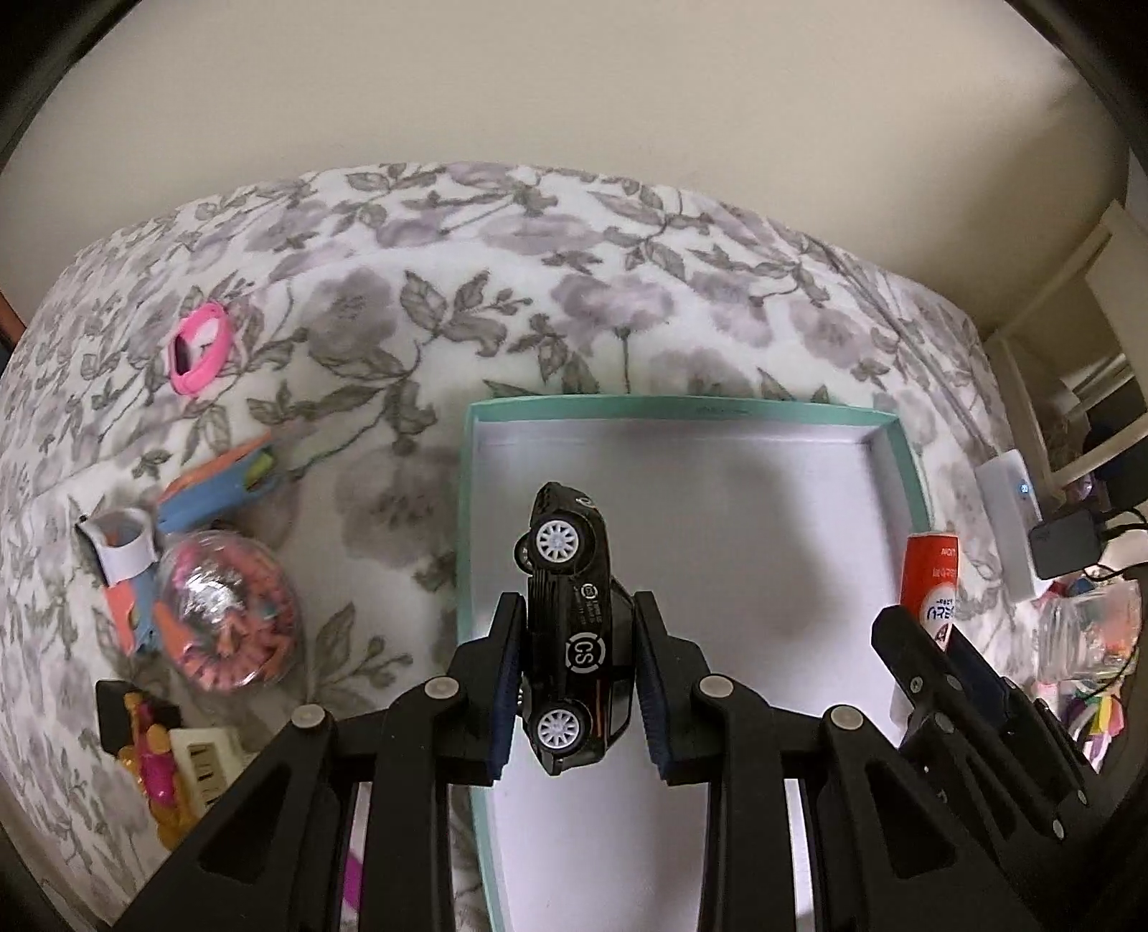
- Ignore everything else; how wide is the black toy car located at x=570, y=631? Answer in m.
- 0.026 metres
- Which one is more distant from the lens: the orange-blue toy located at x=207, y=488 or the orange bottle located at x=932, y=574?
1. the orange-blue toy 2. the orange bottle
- 1. the orange-blue toy
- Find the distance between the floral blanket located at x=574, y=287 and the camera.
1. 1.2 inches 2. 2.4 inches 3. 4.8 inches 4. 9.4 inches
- 4. 9.4 inches
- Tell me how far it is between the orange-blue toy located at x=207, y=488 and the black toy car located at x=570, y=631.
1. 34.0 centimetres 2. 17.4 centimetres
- 2. 17.4 centimetres
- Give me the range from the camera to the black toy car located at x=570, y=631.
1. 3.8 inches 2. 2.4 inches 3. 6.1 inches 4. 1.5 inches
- 1. 3.8 inches
